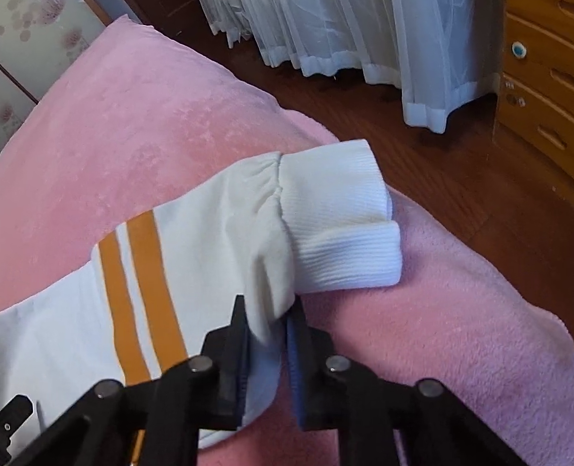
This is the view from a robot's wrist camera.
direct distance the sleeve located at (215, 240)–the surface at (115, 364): 94 millimeters.
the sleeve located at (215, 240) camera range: 146 millimeters.
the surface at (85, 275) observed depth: 185 millimeters.
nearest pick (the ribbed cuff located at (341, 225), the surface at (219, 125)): The ribbed cuff located at (341, 225).
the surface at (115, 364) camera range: 142 millimeters.
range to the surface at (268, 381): 106 millimeters.
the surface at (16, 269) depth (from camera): 262 millimeters.
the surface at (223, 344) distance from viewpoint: 90 millimeters.
